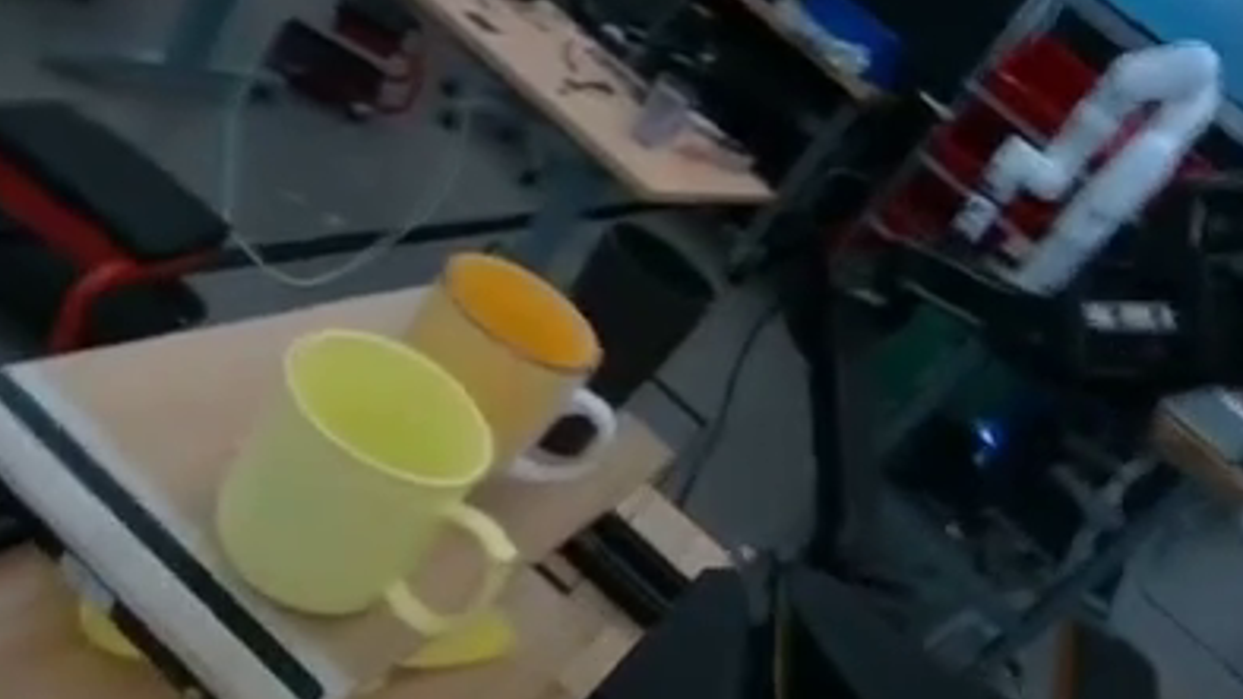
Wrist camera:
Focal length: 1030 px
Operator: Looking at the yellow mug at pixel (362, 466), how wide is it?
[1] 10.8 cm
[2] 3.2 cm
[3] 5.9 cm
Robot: [1]
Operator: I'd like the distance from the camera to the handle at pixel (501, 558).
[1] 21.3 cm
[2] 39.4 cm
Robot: [2]
